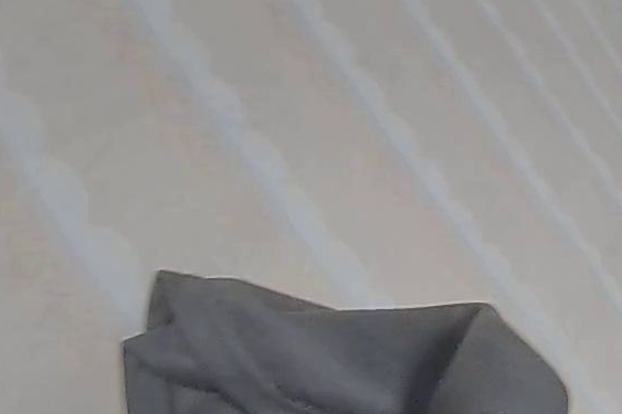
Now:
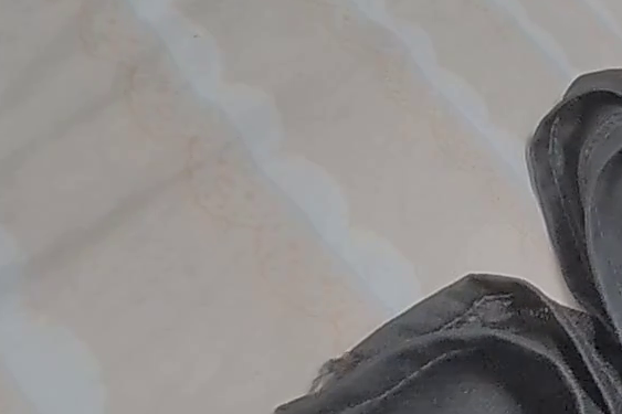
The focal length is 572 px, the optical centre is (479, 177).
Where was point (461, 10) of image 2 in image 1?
[105, 69]
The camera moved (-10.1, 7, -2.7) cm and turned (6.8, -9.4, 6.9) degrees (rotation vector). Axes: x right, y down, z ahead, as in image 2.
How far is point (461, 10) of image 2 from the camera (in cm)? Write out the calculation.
Same point in image 1: (105, 69)
Lens distortion: too large to triangulate
Estimated depth ≈ 23.8 cm
